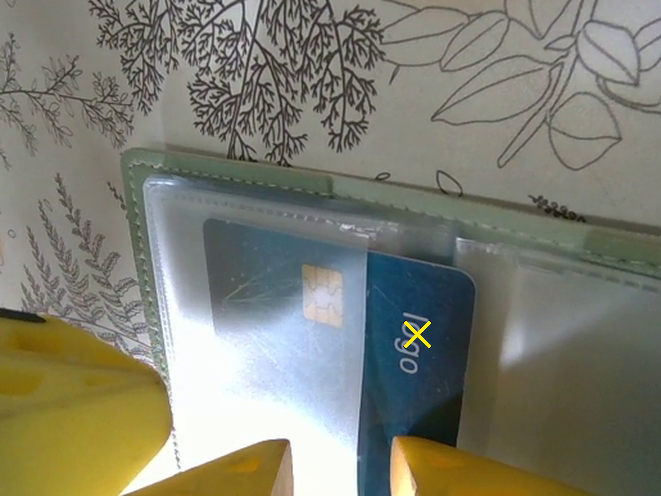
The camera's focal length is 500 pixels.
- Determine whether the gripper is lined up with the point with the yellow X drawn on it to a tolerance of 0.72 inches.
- no
